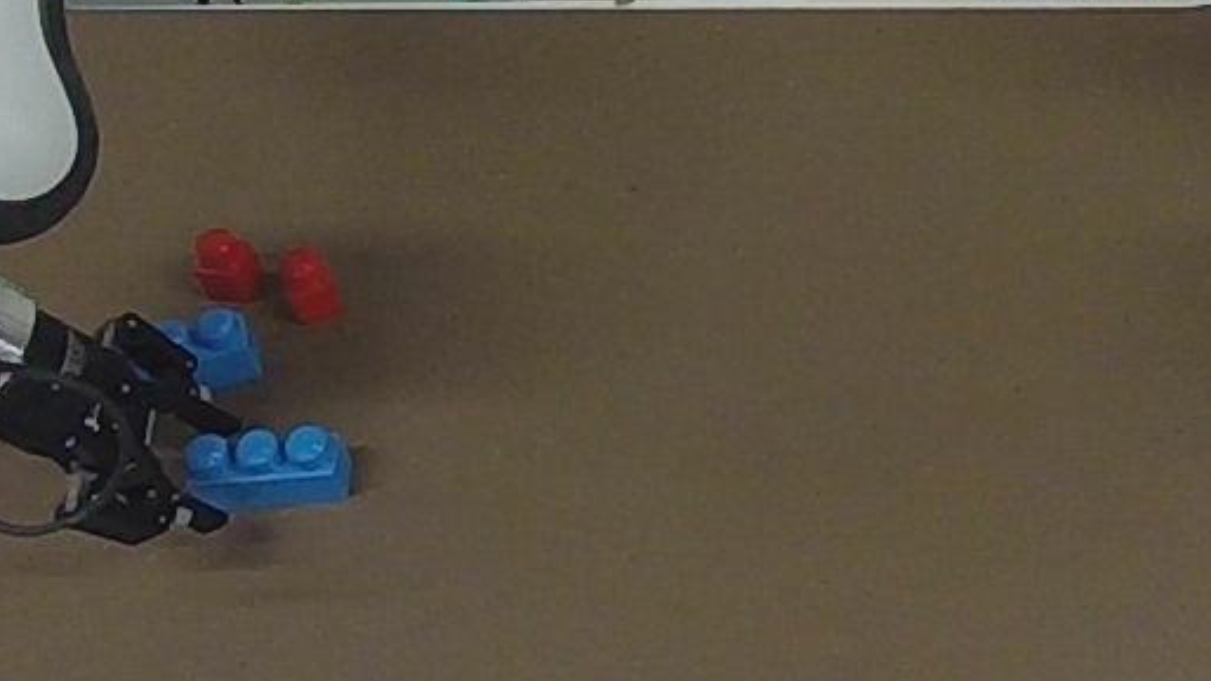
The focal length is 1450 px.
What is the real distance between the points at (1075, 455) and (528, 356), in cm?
39.2
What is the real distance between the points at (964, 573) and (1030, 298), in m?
0.230
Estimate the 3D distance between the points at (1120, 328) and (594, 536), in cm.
40.4
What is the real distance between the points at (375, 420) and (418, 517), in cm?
8.5
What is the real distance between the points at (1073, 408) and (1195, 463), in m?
0.091
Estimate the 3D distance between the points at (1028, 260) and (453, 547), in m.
0.465
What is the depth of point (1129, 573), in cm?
94.5
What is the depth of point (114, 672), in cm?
89.6
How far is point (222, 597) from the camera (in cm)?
92.3
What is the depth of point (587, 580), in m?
0.937
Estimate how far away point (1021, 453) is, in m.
0.997
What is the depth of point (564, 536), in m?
0.954
